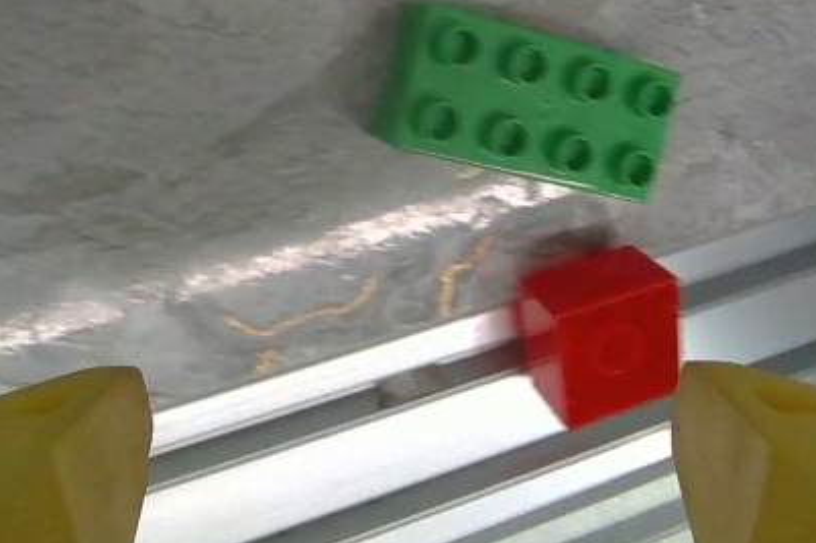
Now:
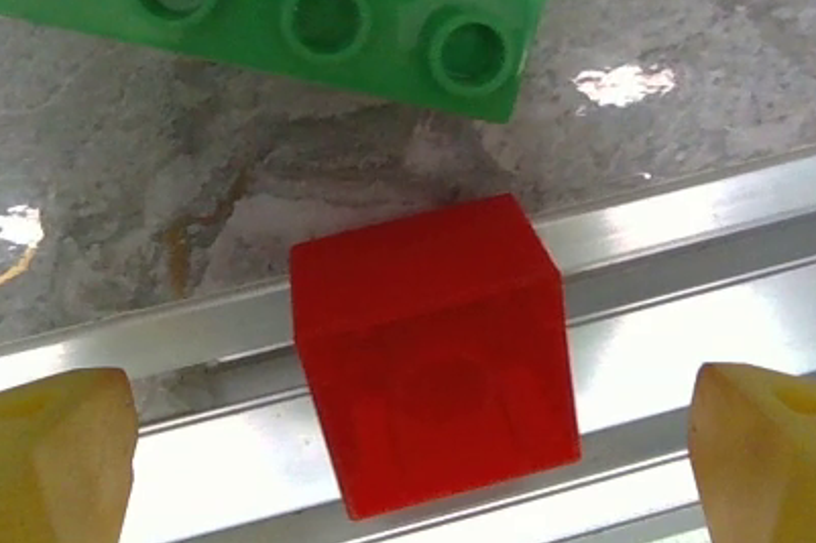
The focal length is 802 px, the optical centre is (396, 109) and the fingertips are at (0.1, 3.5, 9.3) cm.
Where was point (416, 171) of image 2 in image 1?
[575, 236]
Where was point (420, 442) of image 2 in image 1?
[606, 379]
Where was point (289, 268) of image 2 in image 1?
[516, 291]
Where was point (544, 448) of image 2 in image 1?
[665, 383]
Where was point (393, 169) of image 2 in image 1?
[563, 235]
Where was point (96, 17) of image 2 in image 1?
[467, 155]
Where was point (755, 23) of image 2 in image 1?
[745, 149]
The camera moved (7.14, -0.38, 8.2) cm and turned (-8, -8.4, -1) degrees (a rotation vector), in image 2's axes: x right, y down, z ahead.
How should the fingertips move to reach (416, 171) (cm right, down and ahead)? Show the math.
Match in image 1: (575, 236)
Lens distortion: small
Corrected for the turn = (575, 236) rotated by (8, 8.4, 1) degrees = (699, 130)
Disparity in x = 699 - 416 = 283 px
Pixels from centre = 699 - 396 = 303 px
Depth = (focal length * move right - pixels from centre * move ahead) / disparity = (802 * 7.14 - 303 * 8.2) / 283 = (5726.28 - 2484.6) / 283 = 3241.68 / 283 = 11.5 cm
Right of the camera = (x - centre x) * depth / focal length = (416 - 396) * 11.5 / 802 = 0.3 cm
Down from the camera = (y - centre y) * depth / focal length = (171 - 109) * 11.5 / 802 = 0.9 cm
Offset = (right, down, depth) - fingertips = (0.3, 0.9, 11.5) - (0.1, 3.5, 9.3) = (0.2, -2.6, 2.2) cm
Between the fingers? no
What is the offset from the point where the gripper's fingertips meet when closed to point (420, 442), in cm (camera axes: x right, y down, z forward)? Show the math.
Match in image 1: (606, 379)
Lens distortion: small
Corrected for the turn = (606, 379) rotated by (8, 8.4, 1) degrees = (723, 274)
Disparity in x = 723 - 420 = 303 px
Pixels from centre = 723 - 396 = 327 px
Depth = (focal length * move right - pixels from centre * move ahead) / disparity = (802 * 7.14 - 327 * 8.2) / 303 = (5726.28 - 2681.4) / 303 = 3044.88 / 303 = 10.0 cm
Right of the camera = (x - centre x) * depth / focal length = (420 - 396) * 10.0 / 802 = 0.3 cm
Down from the camera = (y - centre y) * depth / focal length = (442 - 109) * 10.0 / 802 = 4.2 cm
Offset = (right, down, depth) - fingertips = (0.3, 4.2, 10.0) - (0.1, 3.5, 9.3) = (0.2, 0.7, 0.7) cm
Between the fingers? maybe
